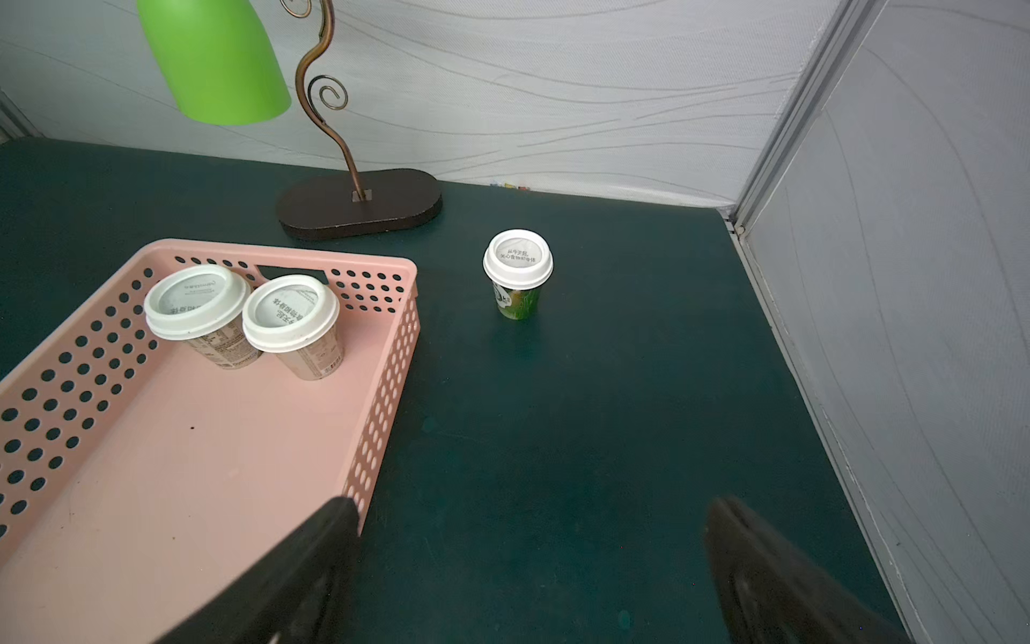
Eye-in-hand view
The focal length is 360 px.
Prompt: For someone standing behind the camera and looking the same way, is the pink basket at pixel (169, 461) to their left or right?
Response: Left.

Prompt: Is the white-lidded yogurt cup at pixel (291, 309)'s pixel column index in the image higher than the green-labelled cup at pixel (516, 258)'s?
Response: No.

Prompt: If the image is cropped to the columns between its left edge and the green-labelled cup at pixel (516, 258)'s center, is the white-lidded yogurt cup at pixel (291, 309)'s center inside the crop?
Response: Yes.

